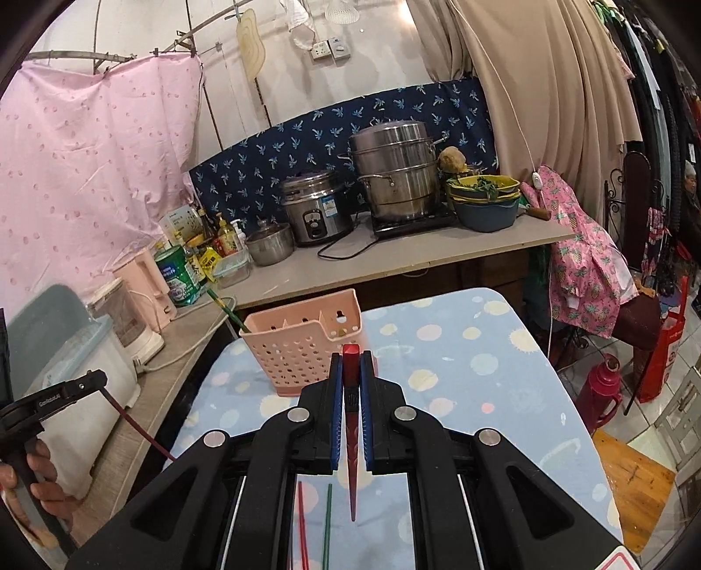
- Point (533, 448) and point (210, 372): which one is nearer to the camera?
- Point (533, 448).
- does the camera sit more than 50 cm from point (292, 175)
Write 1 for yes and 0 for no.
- 1
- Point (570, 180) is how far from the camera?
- 88.0 cm.
